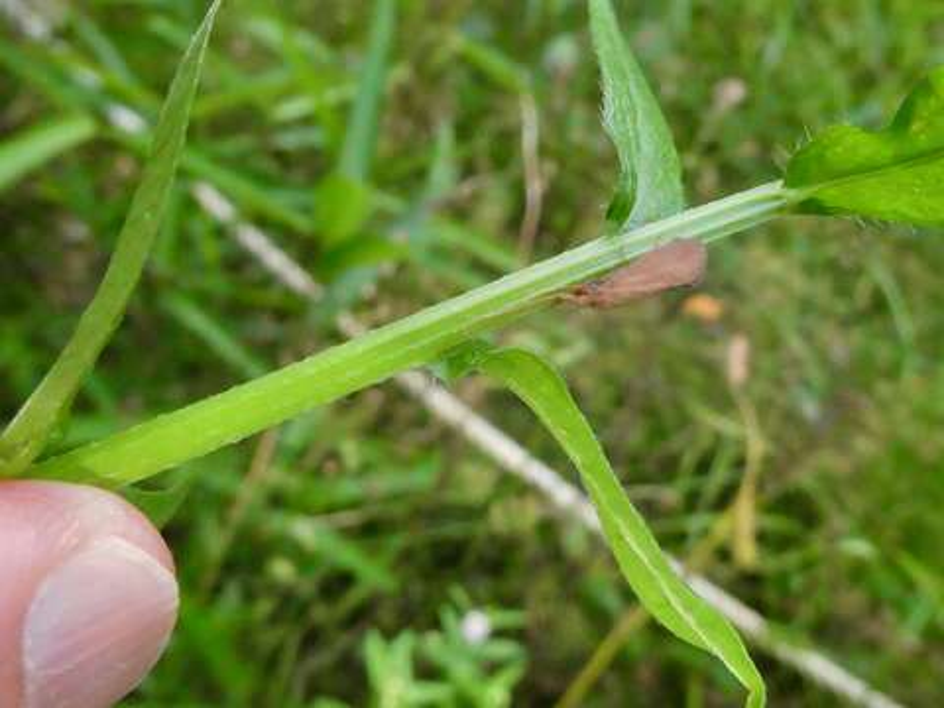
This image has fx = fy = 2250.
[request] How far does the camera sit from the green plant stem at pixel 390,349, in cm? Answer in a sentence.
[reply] The distance between the lens and the green plant stem at pixel 390,349 is 17.2 cm.
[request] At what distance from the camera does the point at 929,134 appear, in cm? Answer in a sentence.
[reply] The point at 929,134 lies at roughly 17.4 cm from the camera.
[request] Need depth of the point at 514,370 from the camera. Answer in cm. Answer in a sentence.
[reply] The distance from the camera to the point at 514,370 is 17.1 cm.
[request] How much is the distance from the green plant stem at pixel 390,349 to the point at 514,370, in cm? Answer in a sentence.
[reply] The distance of the green plant stem at pixel 390,349 from the point at 514,370 is about 1.0 cm.
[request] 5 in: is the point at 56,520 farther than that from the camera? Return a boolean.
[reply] True
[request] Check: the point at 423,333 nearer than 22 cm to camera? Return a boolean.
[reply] True
